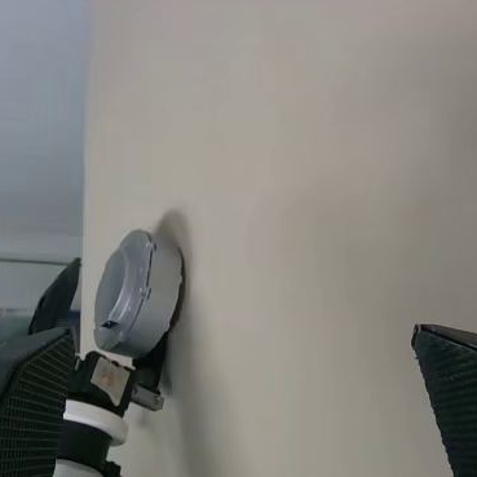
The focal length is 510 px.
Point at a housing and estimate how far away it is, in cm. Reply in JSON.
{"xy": [131, 295], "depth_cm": 33.8}
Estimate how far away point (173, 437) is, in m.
0.354
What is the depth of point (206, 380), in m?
0.313
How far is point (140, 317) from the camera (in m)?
0.332
